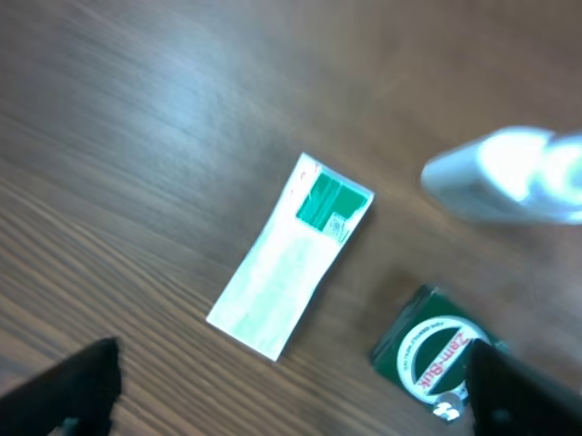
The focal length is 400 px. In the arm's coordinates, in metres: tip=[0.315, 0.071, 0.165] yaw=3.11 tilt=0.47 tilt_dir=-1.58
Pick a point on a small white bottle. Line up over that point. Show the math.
Small white bottle: pixel (530, 175)
Where the gripper would land: (297, 279)
Gap right in the image ≈ 0.098 m
Gap up in the image ≈ 0.055 m
Image right, in the arm's axes = (cos(yaw), sin(yaw)) = (cos(3.11), sin(3.11)) = (-1.000, 0.032)
Image up, in the arm's axes = (-sin(yaw), cos(yaw)) = (-0.032, -1.000)
Move = gap right × image right + gap up × image up = 0.098 × (-1.000, 0.032) + 0.055 × (-0.032, -1.000) = (-0.100, -0.052) m
Goal = tip + move = (0.315, 0.071) + (-0.100, -0.052) = (0.215, 0.019) m
Length of the move = √((-0.100)² + (-0.052)²) = 0.113 m
Already lined up (within 0.02 m)? 0.113 ≥ 0.02, so no
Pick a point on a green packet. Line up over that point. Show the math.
Green packet: pixel (420, 356)
Where the gripper would land: (297, 279)
Gap right in the image ≈ 0.077 m
Gap up in the image ≈ -0.048 m
Image right, in the arm's axes = (cos(yaw), sin(yaw)) = (cos(3.11), sin(3.11)) = (-1.000, 0.032)
Image up, in the arm's axes = (-sin(yaw), cos(yaw)) = (-0.032, -1.000)
Move = gap right × image right + gap up × image up = 0.077 × (-1.000, 0.032) + (-0.048) × (-0.032, -1.000) = (-0.075, 0.050) m
Goal = tip + move = (0.315, 0.071) + (-0.075, 0.050) = (0.240, 0.121) m
Length of the move = √((-0.075)² + 0.050²) = 0.090 m
Already lined up (within 0.02 m)? 0.090 ≥ 0.02, so no
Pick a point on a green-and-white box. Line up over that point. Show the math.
Green-and-white box: pixel (323, 205)
Where the gripper would land: (297, 279)
Gap right in the image ≈ 0.015 m
Gap up in the image ≈ 0.045 m
Image right, in the arm's axes = (cos(yaw), sin(yaw)) = (cos(3.11), sin(3.11)) = (-1.000, 0.032)
Image up, in the arm's axes = (-sin(yaw), cos(yaw)) = (-0.032, -1.000)
Move = gap right × image right + gap up × image up = 0.015 × (-1.000, 0.032) + 0.045 × (-0.032, -1.000) = (-0.016, -0.045) m
Goal = tip + move = (0.315, 0.071) + (-0.016, -0.045) = (0.299, 0.026) m
Length of the move = √((-0.016)² + (-0.045)²) = 0.048 m
Already lined up (within 0.02 m)? 0.048 ≥ 0.02, so no
